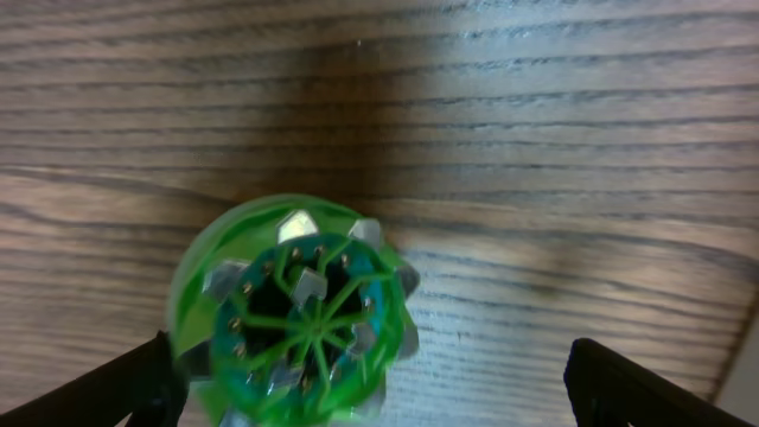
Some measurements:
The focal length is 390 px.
<question>sideways move needed to align with the green toy near [293, 330], in mm? Tell me briefly.</question>
<answer>Maybe 17 millimetres left.</answer>
<question>For alignment with the green toy near [293, 330], how much vertical motion in the tool frame does the gripper need, in mm? Tell me briefly.</question>
<answer>Approximately 16 millimetres up.</answer>
